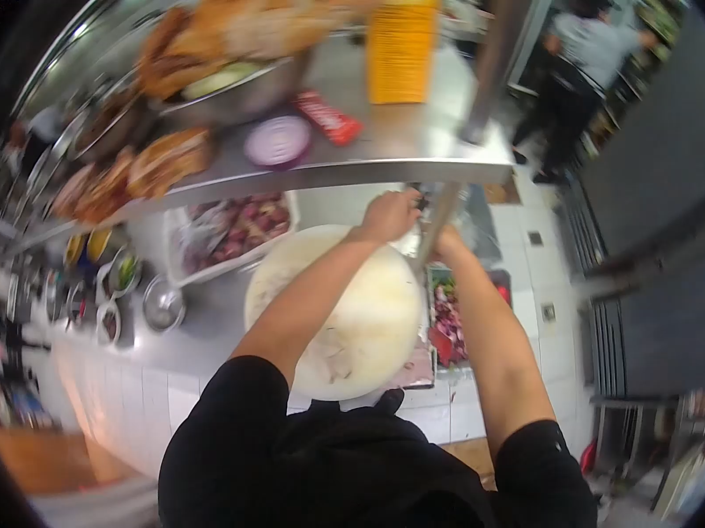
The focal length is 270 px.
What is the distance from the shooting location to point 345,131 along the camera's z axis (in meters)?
0.201

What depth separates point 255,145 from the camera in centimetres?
19.1

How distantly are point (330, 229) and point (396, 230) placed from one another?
183 mm

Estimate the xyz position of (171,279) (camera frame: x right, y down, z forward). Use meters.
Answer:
(-0.468, 0.043, 0.589)

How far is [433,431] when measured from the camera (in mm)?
1205

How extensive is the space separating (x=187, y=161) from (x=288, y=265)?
364 millimetres

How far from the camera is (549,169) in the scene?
4.828 feet

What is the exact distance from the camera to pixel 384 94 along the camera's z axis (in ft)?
0.677

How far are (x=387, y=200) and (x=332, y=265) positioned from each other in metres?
0.155

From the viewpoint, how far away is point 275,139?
0.191 m

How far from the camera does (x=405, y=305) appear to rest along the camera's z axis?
0.514m

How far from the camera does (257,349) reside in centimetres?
32.1

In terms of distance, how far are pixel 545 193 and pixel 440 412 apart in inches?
63.96

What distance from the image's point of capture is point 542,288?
4.665 ft

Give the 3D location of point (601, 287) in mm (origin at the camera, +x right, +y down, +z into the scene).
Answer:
(1408, 148, 1045)

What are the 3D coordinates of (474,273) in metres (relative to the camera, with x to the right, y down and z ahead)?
(0.193, 0.016, 0.399)
